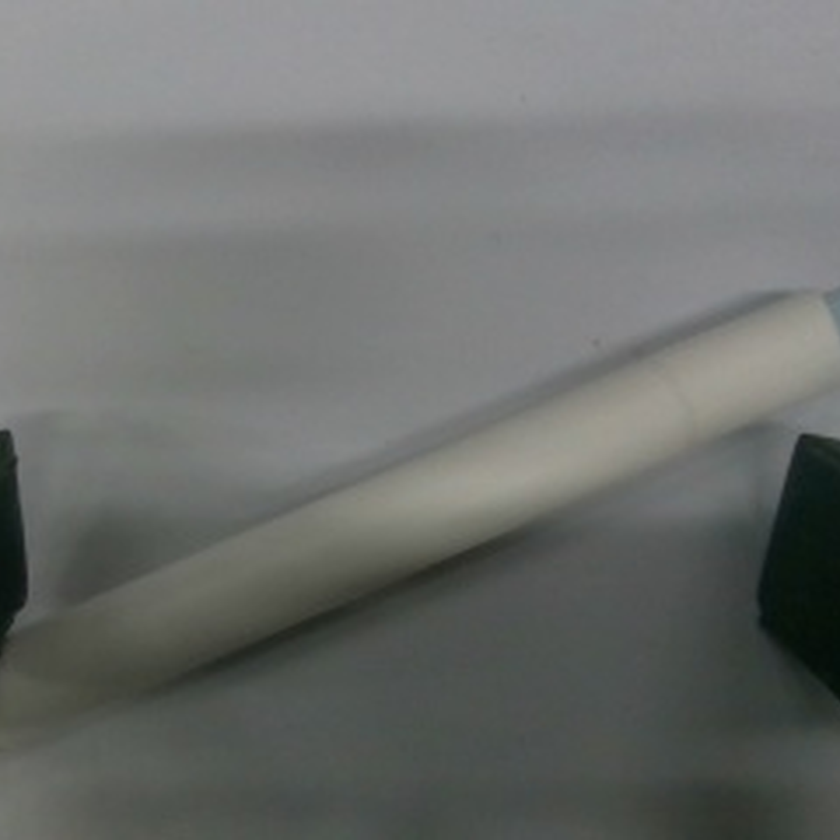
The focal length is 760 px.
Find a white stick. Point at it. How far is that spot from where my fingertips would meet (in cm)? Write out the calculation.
Where the fingertips would meet: at (373, 463), depth: about 11.2 cm
White stick: at (390, 526), depth: about 9.2 cm
Ahead = object depth - fingertip depth = 9.2 - 11.2 = -2.0 cm
Right of the fingertips: about 0.0 cm
Down from the fingertips: about 0.6 cm
Straight-line distance = sqrt(ahead^2 + right^2 + down^2) = sqrt((-2.0)^2 + 0.0^2 + 0.6^2) = 2.1 cm
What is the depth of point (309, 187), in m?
0.114
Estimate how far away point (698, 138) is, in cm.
11.3
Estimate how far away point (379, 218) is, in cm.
11.2
